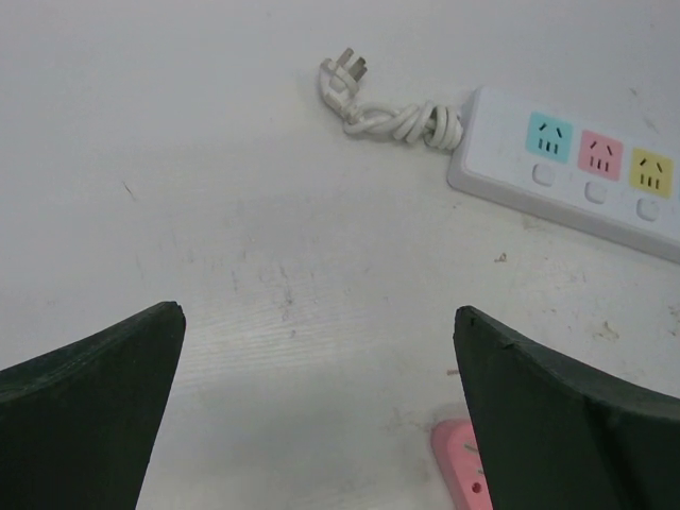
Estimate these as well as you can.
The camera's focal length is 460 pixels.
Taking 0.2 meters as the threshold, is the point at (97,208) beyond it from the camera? Yes.
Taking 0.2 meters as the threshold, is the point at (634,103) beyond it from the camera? Yes.
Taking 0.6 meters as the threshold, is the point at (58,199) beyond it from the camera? No.
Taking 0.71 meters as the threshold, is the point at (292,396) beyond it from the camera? No.
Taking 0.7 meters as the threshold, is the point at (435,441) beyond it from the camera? No.
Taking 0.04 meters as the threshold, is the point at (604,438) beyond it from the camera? Yes.
